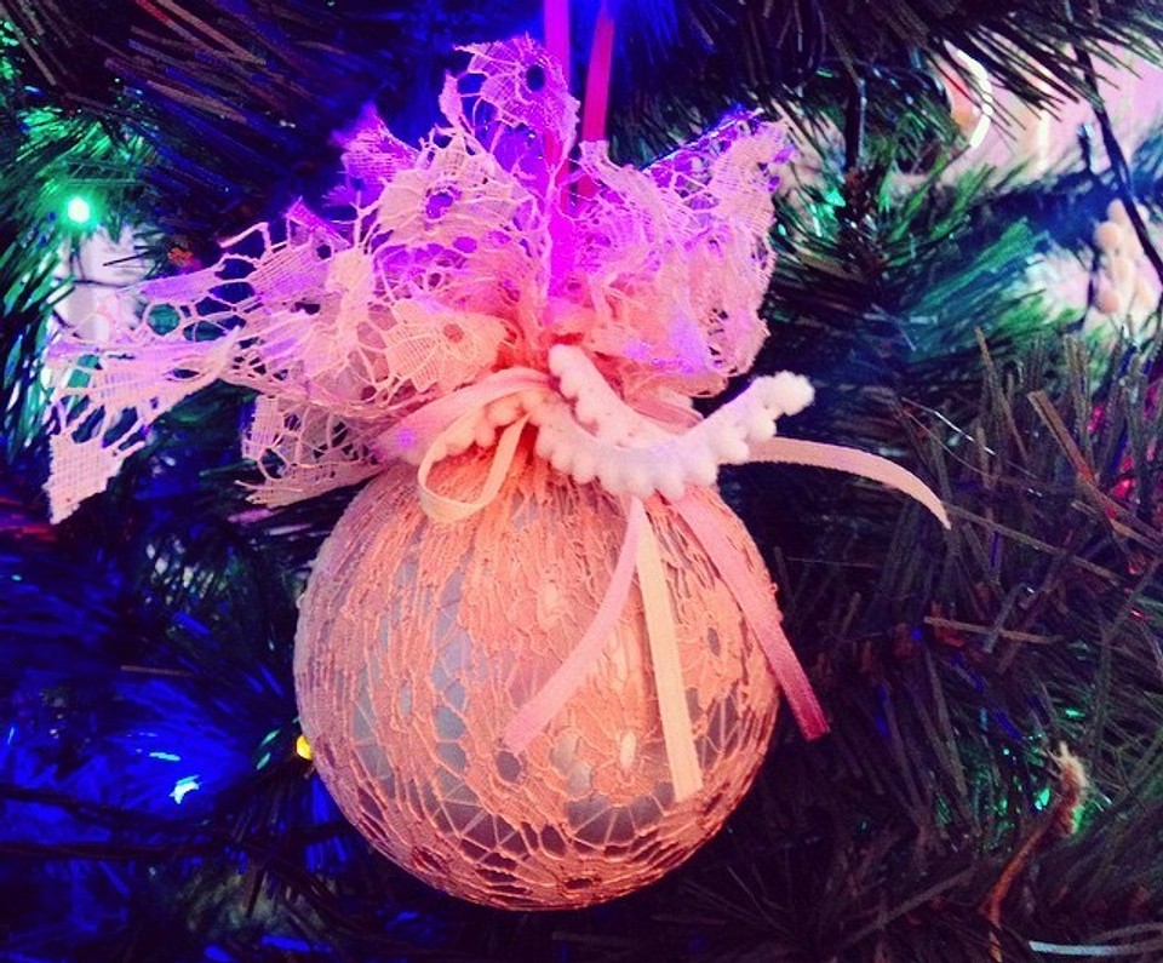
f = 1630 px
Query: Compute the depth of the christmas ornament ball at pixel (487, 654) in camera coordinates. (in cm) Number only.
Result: 26.6
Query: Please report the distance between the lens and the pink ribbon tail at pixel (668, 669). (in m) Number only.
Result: 0.267
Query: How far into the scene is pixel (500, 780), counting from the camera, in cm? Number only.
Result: 26.8
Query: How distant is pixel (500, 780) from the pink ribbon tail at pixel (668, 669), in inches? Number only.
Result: 1.3
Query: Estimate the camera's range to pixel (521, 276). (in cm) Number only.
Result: 27.7
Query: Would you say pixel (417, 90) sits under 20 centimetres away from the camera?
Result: no
